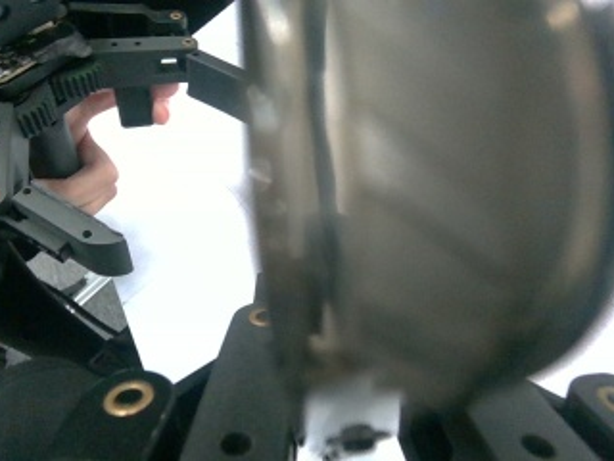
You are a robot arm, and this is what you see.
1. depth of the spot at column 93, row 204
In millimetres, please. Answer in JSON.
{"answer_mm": 218}
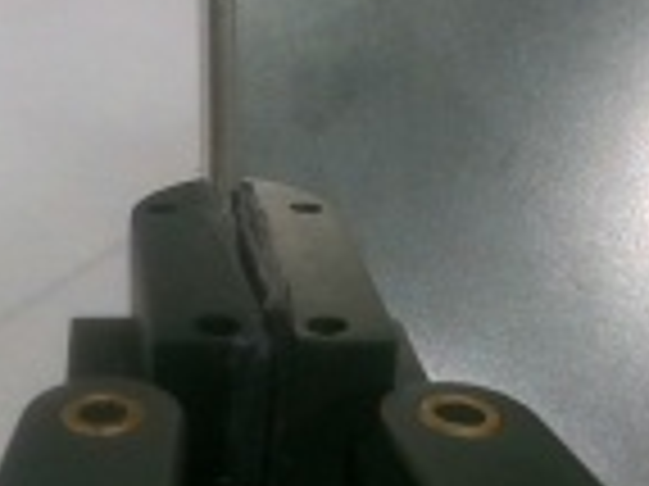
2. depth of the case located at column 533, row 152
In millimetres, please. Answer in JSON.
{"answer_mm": 150}
